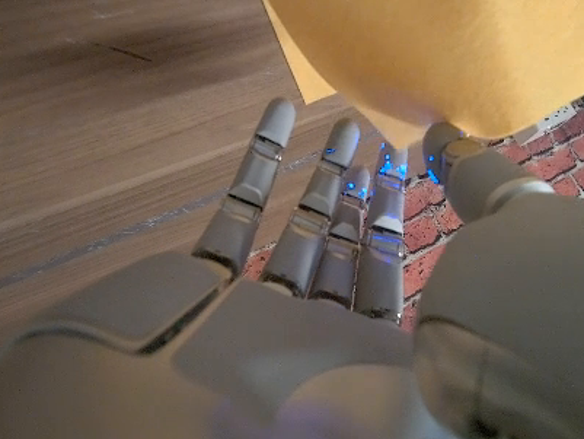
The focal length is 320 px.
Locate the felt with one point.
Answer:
(498, 24)

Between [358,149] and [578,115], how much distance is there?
2.632ft

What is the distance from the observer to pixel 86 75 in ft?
0.666

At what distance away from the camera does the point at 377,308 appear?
0.364 feet

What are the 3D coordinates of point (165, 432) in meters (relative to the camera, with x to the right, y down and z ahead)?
(-0.018, 0.030, 0.053)

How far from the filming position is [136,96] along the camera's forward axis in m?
0.228

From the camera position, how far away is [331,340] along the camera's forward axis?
6.6 cm

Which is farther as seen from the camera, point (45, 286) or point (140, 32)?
point (45, 286)

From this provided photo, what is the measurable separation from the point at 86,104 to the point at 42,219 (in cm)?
12.5

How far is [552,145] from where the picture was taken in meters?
0.743

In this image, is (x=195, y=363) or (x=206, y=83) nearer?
(x=195, y=363)

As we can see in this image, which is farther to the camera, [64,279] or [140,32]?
[64,279]

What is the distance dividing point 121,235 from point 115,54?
0.216 meters

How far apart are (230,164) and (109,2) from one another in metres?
0.173

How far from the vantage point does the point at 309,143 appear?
0.368 m

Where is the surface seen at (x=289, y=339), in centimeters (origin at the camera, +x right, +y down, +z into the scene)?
(0.0, 2.2, 6.6)

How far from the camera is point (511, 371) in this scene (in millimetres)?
39

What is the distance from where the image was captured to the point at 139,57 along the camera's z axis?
0.205m
